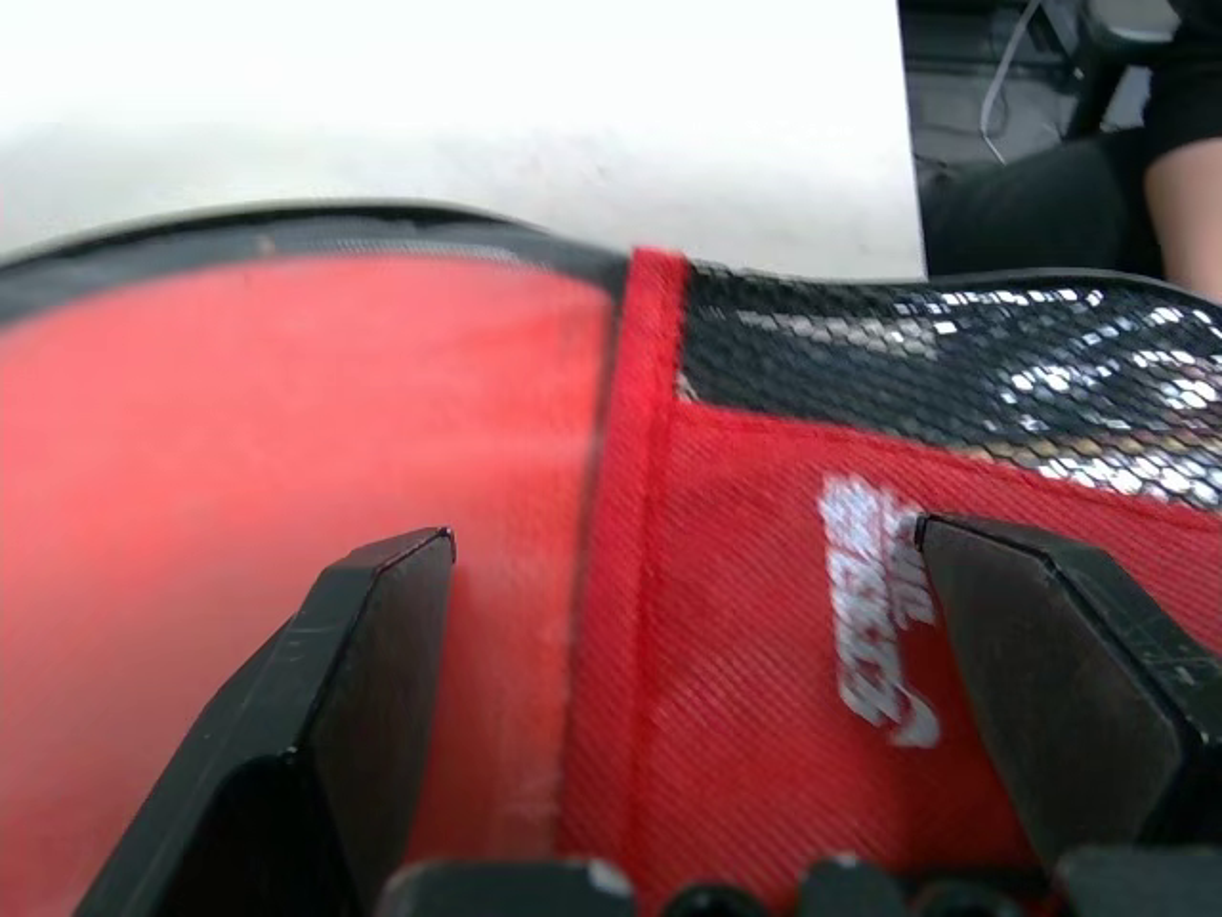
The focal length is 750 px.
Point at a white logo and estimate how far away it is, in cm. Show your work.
Location: (881, 612)
Opposite edges: (833, 617), (930, 606)
Span in pixels = √((930 − 833)² + (617 − 606)²) = 98 px
True span ≈ 1.4 cm
Depth = focal length × true span ÷ span in pixels = 750 × 1.4 ÷ 98 = 10.7 cm
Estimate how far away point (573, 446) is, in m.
0.118
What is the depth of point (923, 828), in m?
0.086
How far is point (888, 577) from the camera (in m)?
0.105
